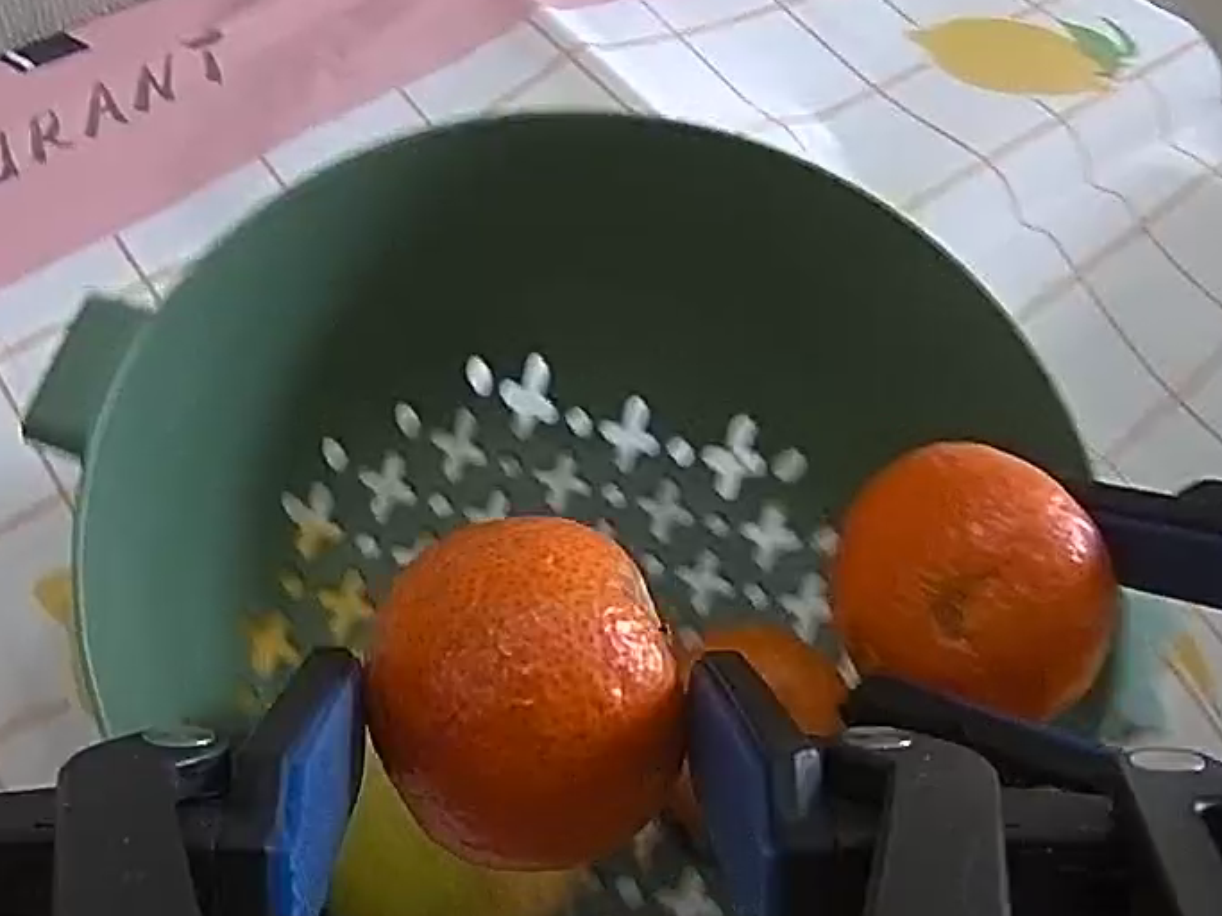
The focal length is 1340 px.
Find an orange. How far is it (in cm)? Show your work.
Pixel: (517, 661)
Edges: (515, 519), (533, 868)
Apparent size = √((533 - 515)² + (868 - 519)²) = 349 px
Physical size ≈ 3.8 cm
Depth = focal length · physical size / apparent size = 1340 · 3.8 / 349 = 14.6 cm
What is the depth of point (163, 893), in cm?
7.9
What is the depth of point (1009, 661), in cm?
18.0
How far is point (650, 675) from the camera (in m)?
0.137
